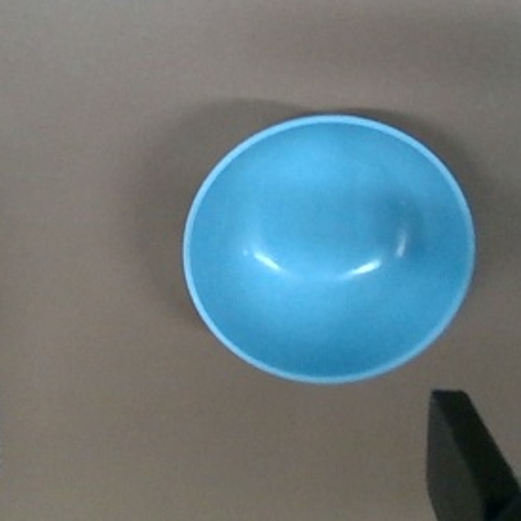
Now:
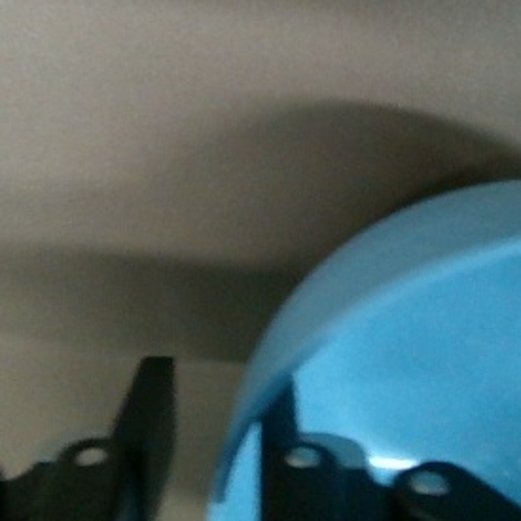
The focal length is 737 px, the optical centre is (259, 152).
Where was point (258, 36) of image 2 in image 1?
[195, 69]
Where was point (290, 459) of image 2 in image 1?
on the gripper
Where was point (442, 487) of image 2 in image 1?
on the gripper
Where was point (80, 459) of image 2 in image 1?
on the gripper
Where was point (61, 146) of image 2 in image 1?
[114, 124]
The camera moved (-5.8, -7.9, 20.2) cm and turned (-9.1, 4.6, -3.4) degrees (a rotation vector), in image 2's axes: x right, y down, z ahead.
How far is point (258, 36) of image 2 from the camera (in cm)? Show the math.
Same point in image 1: (195, 69)
Lens distortion: small
With the camera's turn undone = (195, 69) rotated by (9.1, -4.6, 3.4) degrees = (141, -60)
Shift in x = 141 − 258 = -117 px
Pixels from centre = 141 − 259 = -118 px
Depth = (focal length × move right − pixels from centre × move ahead) ÷ shift = (737 × (-5.8) − (-118) × 20.2) ÷ (-117) = (-4274.6 − (-2383.6)) ÷ (-117) = -1891 ÷ (-117) = 16.2 cm
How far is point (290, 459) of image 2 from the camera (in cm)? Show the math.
Same point in image 1: it moves with the camera, so can't triangulate
Estimated depth ≈ 11.8 cm
